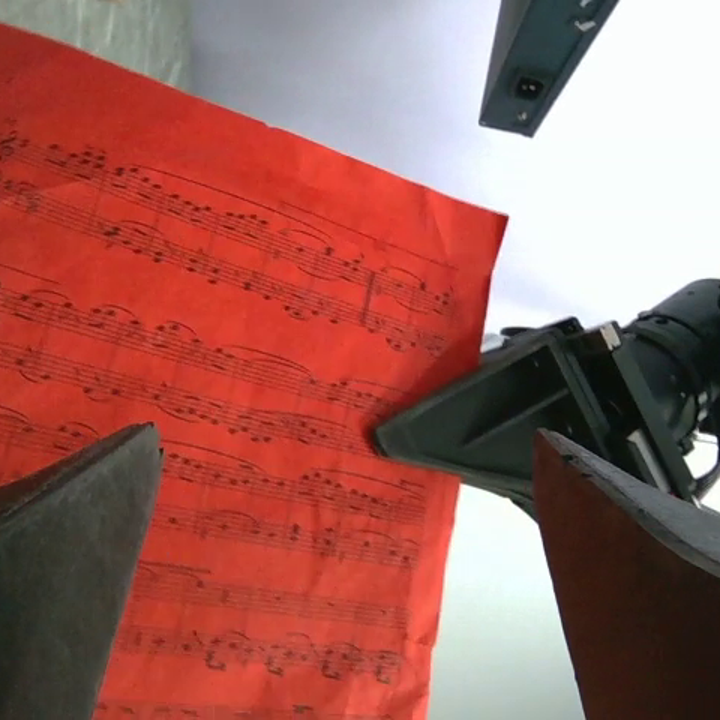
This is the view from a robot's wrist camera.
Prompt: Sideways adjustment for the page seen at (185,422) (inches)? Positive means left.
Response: +2

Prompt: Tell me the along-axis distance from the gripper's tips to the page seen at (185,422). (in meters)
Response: 0.04

